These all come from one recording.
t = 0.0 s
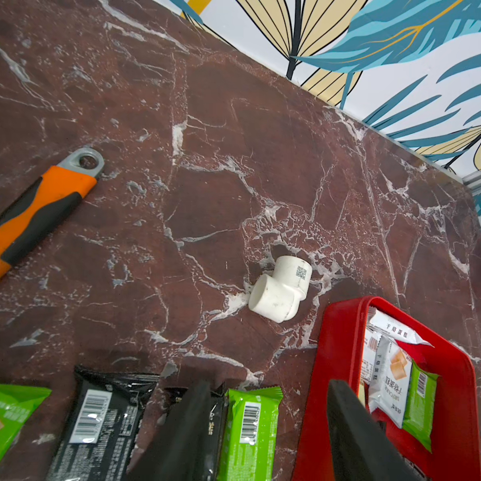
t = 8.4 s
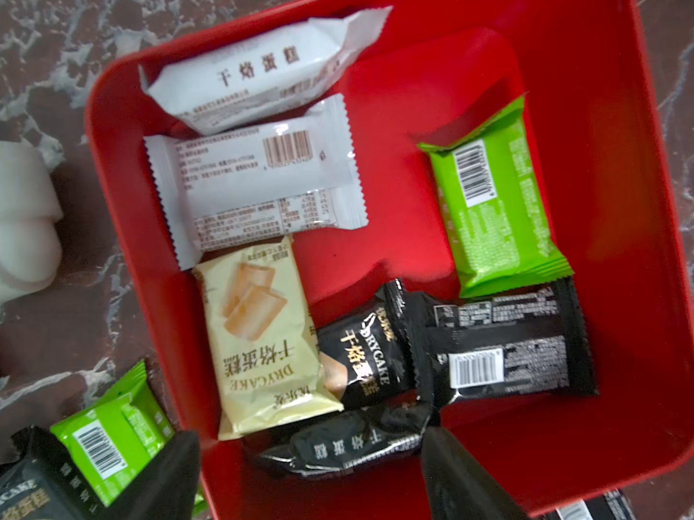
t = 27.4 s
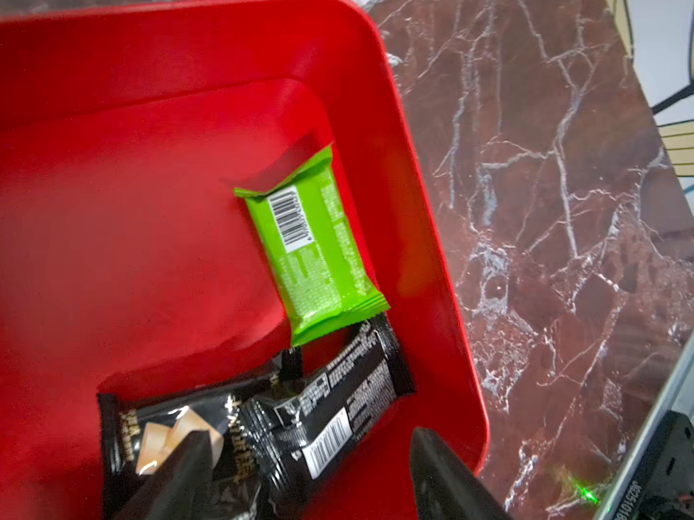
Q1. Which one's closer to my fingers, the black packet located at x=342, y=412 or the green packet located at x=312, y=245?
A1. The black packet.

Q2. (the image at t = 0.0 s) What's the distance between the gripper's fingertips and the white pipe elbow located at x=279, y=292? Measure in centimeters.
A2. 15 centimetres.

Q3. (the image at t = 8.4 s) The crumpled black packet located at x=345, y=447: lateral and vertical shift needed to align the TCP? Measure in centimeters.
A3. 1 centimetre to the right, 4 centimetres down.

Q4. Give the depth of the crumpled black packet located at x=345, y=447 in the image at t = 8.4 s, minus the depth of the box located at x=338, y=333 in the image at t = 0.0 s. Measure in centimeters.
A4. -13 centimetres.

